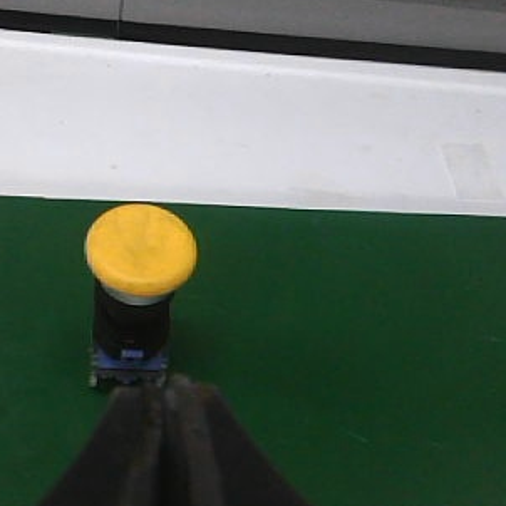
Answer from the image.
Tell me if the yellow button @ (139, 247) would slide into a 2 centimetres opening without touching the sides.

no

Which of the yellow button @ (139, 247) and the green conveyor belt @ (419, 364) is at the front, depth-wise?

the yellow button

Next, the distance between the yellow button @ (139, 247) and the green conveyor belt @ (419, 364). No need to be exact. Spell it out.

fifteen centimetres

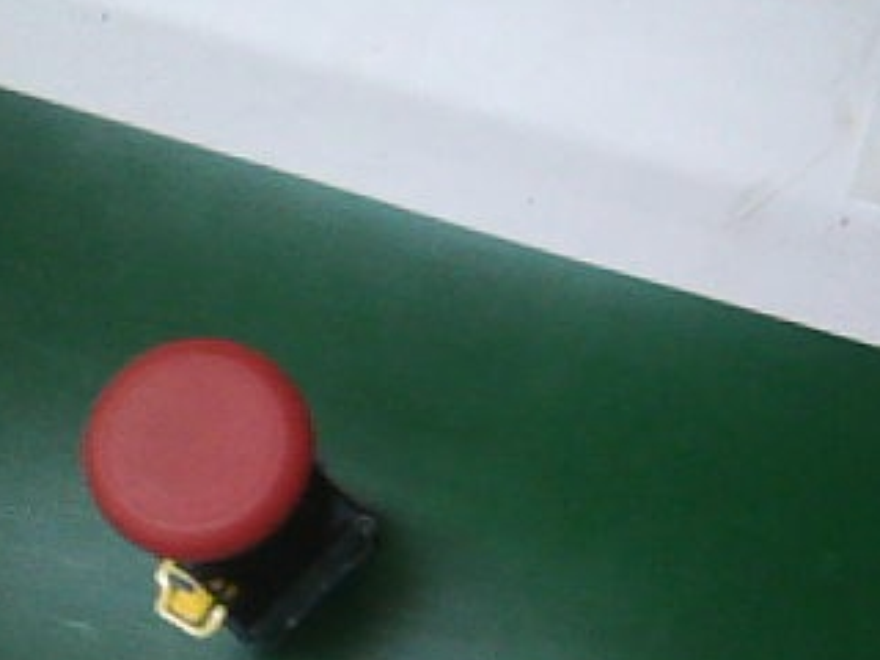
Tell me if the red button @ (202, 435) would slide into a 7 centimetres opening without touching the sides.

yes

Which of the green conveyor belt @ (713, 559) and the red button @ (202, 435) is at the front, depth-wise?

the red button

Next, the distance between the red button @ (202, 435) and the green conveyor belt @ (713, 559). No need to be exact. Spell it out.

twelve centimetres

